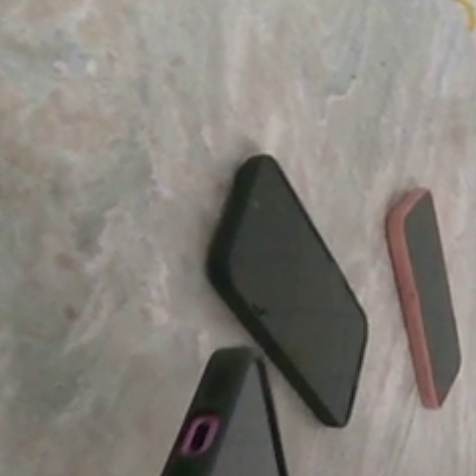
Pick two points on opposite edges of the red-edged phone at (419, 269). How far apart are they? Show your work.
Real size ~ 15.2 cm
Edges: (406, 195), (444, 398)
Apparent size = sqrt((444 - 406)**2 + (398 - 195)**2) = 207 px
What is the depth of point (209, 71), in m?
0.346
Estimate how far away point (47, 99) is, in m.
0.261
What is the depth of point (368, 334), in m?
0.485
